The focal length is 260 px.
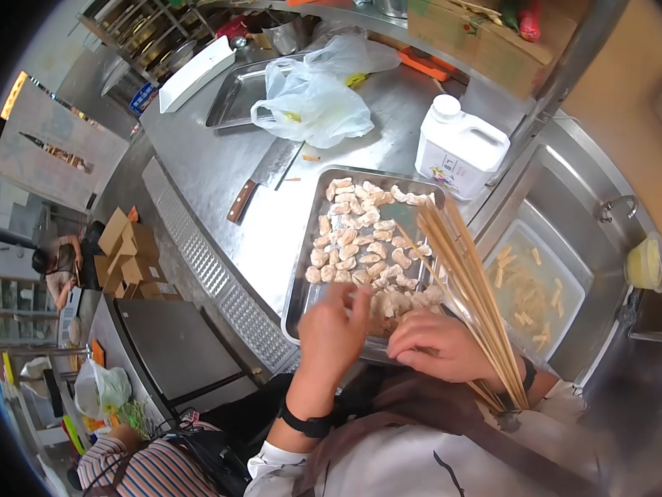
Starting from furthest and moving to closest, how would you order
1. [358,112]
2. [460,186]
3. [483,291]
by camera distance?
[358,112] > [460,186] > [483,291]

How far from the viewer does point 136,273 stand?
4.921ft

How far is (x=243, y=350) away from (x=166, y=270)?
98.4 centimetres

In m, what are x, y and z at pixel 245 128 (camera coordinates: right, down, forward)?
(-0.277, -0.372, 0.705)

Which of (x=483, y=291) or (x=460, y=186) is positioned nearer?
(x=483, y=291)

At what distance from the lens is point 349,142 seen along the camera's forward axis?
622 mm

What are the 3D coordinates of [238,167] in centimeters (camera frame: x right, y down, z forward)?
(-27.8, -23.5, 69.4)

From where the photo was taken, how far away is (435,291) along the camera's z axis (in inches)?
16.90

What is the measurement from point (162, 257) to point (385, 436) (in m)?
2.273

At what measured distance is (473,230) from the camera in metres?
0.512

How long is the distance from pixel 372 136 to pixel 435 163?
234mm

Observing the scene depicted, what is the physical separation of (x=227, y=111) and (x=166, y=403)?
114.2cm

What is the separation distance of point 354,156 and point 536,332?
0.739 metres

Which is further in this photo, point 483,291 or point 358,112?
point 358,112

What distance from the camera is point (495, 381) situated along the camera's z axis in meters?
0.232

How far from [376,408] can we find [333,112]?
1.909ft

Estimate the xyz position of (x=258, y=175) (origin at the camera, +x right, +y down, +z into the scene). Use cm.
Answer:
(-19.7, -19.4, 64.9)

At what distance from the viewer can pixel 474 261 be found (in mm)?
256

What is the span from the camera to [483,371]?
0.739ft

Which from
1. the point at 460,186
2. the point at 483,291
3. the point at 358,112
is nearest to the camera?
the point at 483,291

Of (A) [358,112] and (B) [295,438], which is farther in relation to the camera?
(A) [358,112]

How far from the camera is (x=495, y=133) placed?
309mm

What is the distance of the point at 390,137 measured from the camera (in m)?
0.586
